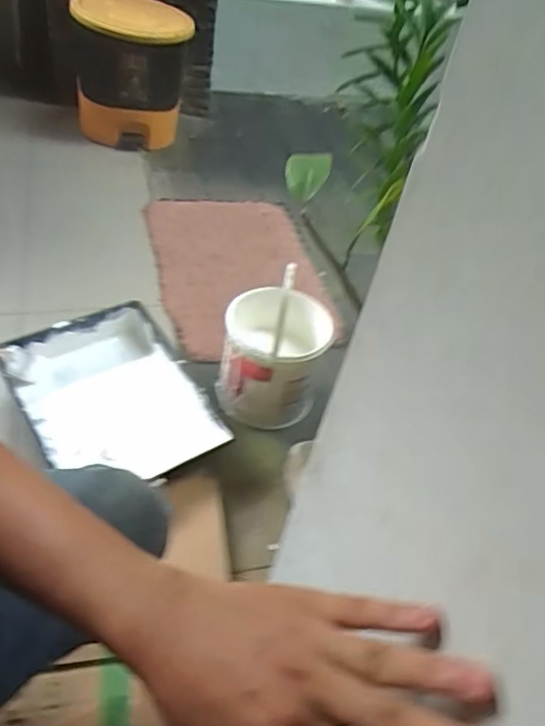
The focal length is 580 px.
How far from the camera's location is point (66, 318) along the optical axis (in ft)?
3.497

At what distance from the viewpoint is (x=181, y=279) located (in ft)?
4.370

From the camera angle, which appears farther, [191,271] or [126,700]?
[191,271]

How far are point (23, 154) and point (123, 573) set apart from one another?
1.590 meters

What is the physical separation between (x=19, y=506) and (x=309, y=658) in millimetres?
189

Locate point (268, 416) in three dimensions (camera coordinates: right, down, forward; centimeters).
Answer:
(-0.8, 9.5, 104.1)

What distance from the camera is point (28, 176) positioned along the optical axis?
1.591 meters

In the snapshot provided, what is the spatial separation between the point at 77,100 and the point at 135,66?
308 mm

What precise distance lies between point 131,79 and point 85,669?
55.39 inches

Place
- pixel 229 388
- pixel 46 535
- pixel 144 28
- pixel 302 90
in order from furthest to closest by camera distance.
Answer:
pixel 302 90
pixel 144 28
pixel 229 388
pixel 46 535

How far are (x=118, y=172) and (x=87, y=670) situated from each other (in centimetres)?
126.9

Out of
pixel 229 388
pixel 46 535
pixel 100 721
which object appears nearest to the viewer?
pixel 46 535

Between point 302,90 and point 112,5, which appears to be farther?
point 302,90

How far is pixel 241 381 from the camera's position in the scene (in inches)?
39.48

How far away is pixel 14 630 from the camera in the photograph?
50.2 centimetres

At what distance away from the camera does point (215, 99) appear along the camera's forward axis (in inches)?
75.67

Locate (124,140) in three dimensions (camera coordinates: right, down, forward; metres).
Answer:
(-0.435, -0.653, 1.685)

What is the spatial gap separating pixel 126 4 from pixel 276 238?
0.760 meters

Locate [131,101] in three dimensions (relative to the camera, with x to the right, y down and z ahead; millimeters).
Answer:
(-394, -731, 1600)

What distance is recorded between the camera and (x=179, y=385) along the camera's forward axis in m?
1.024

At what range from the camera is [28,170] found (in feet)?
5.213

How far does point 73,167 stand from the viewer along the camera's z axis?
5.277 ft

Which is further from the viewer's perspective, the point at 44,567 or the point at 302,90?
the point at 302,90
